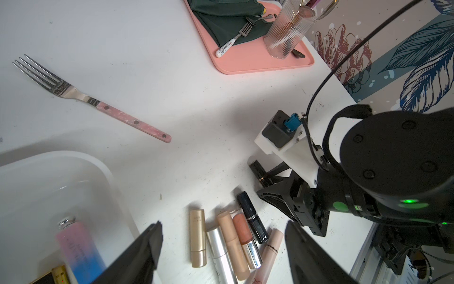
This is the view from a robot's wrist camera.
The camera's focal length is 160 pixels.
(1) If this image were split down the middle into two tiles, which tile would hold the pink-and-blue tube, left or right?
Solution: left
(2) Scanning the photo from top to bottom, do you reach the pink handle before the pink-and-blue tube?
Solution: yes
(3) From the viewpoint of someone looking out from the camera, is the pink handle on their right or left?
Solution: left
(4) If this photo were printed as a transparency, would the storage box at (49, 172) appear on the right or left when viewed face-up?
Solution: left
